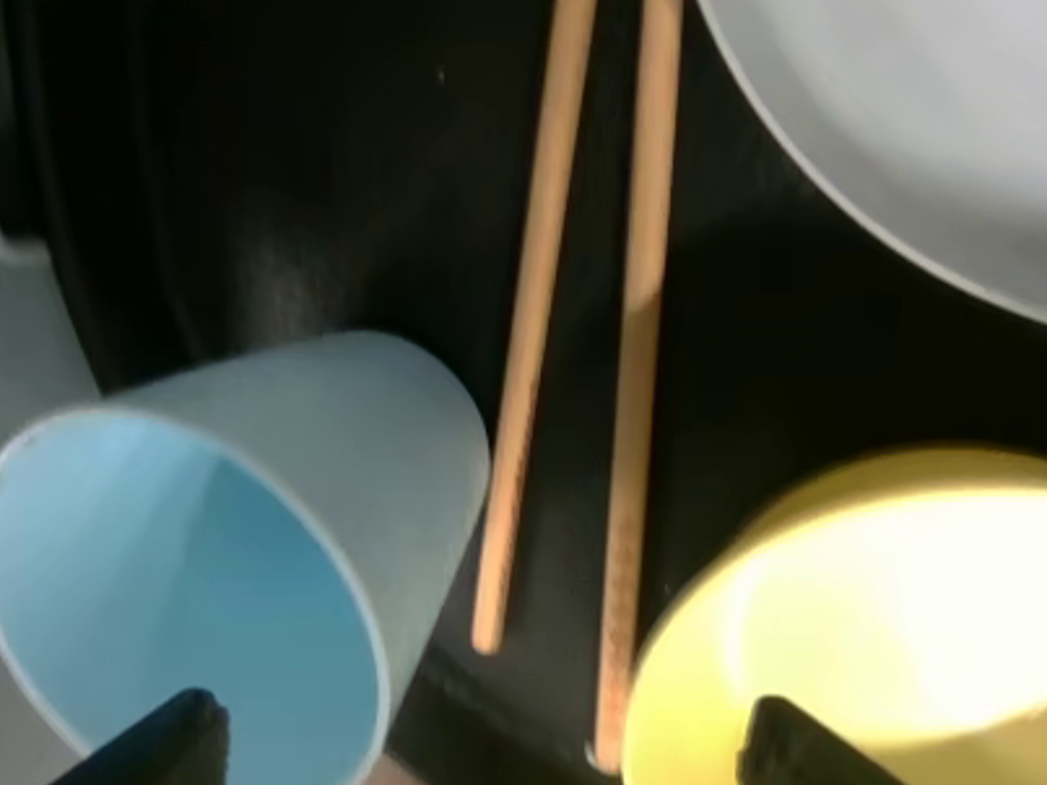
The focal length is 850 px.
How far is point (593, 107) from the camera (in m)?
0.16
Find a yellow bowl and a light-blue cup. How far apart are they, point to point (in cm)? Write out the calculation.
Yellow bowl: at (1043, 640), depth ≈ 17.3 cm
Light-blue cup: at (222, 528), depth ≈ 16.8 cm
Gap in the image plane ≈ 16.9 cm
Depth gap = 17.3 - 16.8 = 0.5 cm
Straight-line distance = √(gap in the image plane² + depth gap²) = √(16.9² + 0.5²) = 16.9 cm
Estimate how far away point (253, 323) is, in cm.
20.8
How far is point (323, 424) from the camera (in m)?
0.14
